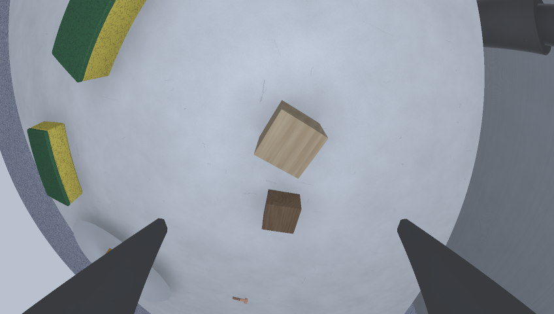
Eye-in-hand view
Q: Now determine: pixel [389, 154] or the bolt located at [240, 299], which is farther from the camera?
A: the bolt located at [240, 299]
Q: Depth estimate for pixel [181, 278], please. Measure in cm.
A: 26.4 centimetres
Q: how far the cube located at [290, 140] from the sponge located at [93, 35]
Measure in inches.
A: 6.5 inches
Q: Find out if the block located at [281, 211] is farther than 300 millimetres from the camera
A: no
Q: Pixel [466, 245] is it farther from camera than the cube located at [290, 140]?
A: yes
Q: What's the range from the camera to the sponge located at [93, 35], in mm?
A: 89 millimetres
